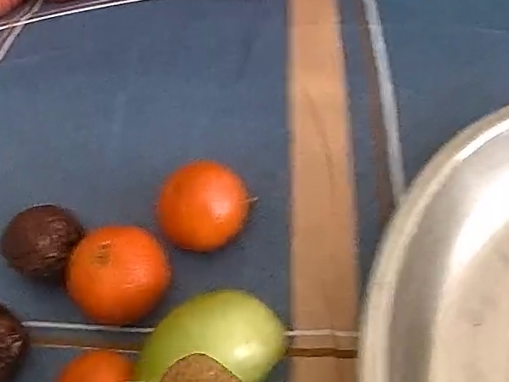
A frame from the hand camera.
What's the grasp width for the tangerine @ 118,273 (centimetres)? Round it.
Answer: 4 cm
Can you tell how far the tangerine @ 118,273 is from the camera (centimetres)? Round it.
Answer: 19 cm
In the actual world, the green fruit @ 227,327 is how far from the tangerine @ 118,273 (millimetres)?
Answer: 48 mm
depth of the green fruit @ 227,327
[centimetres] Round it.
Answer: 16 cm
